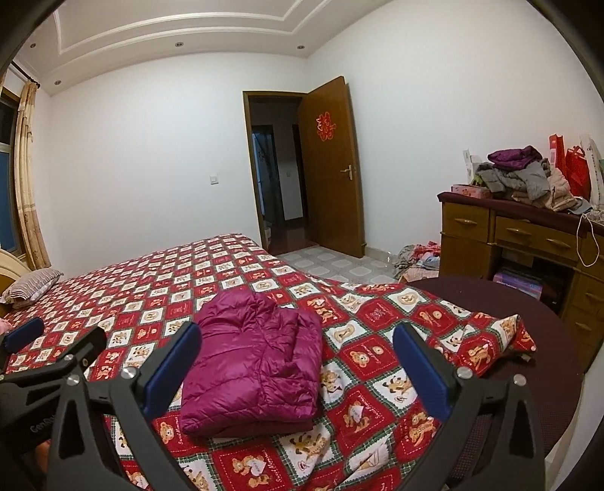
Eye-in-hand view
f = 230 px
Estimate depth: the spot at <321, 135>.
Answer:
95.8 inches
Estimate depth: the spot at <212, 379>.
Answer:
11.8 inches
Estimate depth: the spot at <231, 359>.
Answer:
12.9 inches
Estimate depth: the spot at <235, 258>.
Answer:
40.4 inches
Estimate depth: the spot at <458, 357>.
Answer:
11.4 inches
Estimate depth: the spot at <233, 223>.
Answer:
98.0 inches
